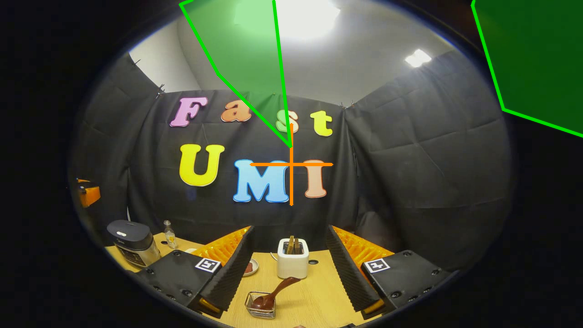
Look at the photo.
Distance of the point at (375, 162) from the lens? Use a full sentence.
The z-distance from the camera to the point at (375, 162) is 881 millimeters.
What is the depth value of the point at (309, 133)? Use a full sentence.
The depth of the point at (309, 133) is 1171 millimeters.
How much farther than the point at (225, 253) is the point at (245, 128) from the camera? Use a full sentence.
Taking the point at (225, 253) as the reference, the point at (245, 128) is farther away by 954 millimeters.
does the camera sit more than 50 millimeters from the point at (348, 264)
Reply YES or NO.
YES.
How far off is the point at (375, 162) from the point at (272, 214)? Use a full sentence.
The point at (375, 162) lies at a distance from the point at (272, 214) of about 796 millimeters.
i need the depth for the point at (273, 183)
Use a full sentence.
The photo places the point at (273, 183) at a depth of 981 millimeters.
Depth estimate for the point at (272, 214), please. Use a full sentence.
The photo places the point at (272, 214) at a depth of 925 millimeters.
